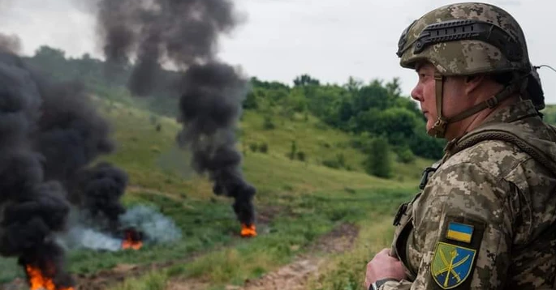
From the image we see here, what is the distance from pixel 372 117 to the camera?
44.7 m

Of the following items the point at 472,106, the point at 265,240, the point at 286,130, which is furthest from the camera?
the point at 286,130

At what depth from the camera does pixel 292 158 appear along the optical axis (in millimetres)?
34900

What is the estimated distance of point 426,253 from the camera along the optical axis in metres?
1.99

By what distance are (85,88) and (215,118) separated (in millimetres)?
7890

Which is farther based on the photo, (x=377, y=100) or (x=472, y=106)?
(x=377, y=100)

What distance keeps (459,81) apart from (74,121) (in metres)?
24.3

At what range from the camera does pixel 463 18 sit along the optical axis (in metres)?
2.25

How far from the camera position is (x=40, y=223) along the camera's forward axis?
62.3ft

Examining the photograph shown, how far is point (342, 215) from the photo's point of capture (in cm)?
2781

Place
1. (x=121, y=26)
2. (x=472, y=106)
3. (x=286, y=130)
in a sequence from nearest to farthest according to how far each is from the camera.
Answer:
(x=472, y=106) < (x=121, y=26) < (x=286, y=130)

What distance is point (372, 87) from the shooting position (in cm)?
4841

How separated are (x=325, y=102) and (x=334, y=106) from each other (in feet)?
4.04

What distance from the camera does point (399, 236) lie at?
232cm

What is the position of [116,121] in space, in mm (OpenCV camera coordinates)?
(-7186, -1066, 27407)

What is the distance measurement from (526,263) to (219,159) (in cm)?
2869

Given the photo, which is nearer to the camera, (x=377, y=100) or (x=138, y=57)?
(x=138, y=57)

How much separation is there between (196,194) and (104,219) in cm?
535

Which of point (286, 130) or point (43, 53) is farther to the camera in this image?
point (286, 130)

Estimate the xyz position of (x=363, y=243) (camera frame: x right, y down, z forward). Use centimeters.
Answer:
(174, 201, 1247)

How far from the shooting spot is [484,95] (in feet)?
7.37

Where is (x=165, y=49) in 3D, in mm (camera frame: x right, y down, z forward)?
(-5616, -4826, 30843)

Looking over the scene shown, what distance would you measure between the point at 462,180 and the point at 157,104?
30.4m
